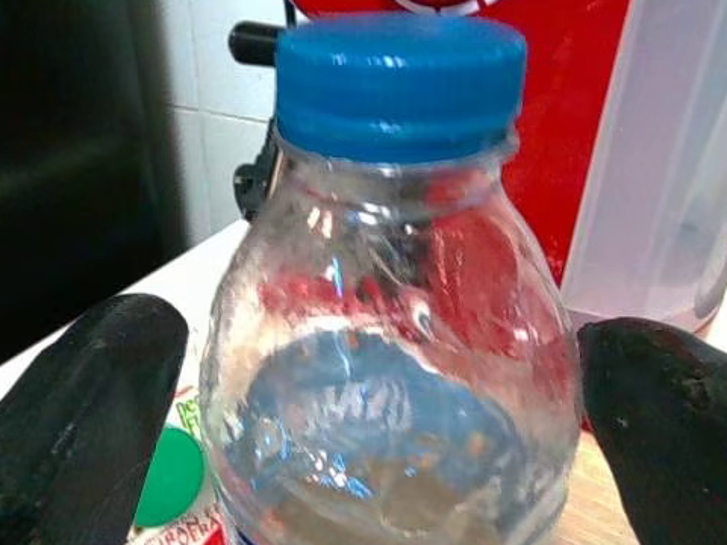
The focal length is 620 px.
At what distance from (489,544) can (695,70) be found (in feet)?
0.503

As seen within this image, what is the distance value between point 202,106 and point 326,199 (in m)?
0.496

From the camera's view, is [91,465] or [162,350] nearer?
[91,465]

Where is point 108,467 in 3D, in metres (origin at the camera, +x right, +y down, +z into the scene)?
(-0.030, 0.023, 0.070)

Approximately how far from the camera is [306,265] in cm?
9.1

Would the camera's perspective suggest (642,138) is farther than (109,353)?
Yes

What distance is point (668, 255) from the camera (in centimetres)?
22.1

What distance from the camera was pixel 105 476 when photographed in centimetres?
7.0

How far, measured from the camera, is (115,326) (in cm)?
7.9

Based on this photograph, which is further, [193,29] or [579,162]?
[193,29]

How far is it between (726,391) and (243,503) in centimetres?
7.2

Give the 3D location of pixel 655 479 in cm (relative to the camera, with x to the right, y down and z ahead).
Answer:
(3.8, 2.7, 8.2)

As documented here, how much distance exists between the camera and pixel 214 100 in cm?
53.3

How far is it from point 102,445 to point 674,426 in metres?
0.069

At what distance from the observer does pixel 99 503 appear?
68 mm

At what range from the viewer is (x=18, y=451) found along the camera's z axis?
0.058 metres

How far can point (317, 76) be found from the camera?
0.072 m

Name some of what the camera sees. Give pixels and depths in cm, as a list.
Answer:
- blue cap [400, 94]: 6.9 cm
